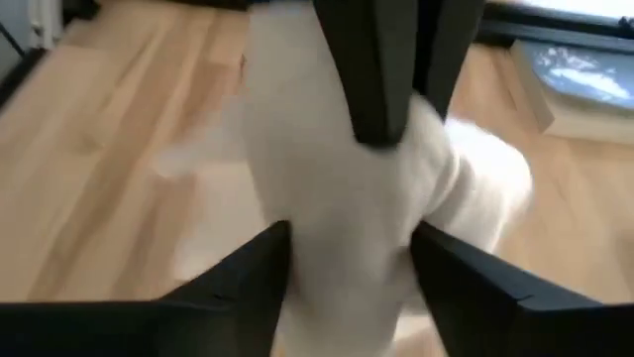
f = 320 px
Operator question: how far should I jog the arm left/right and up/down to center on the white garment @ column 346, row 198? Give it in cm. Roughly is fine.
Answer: left: 0, up: 2
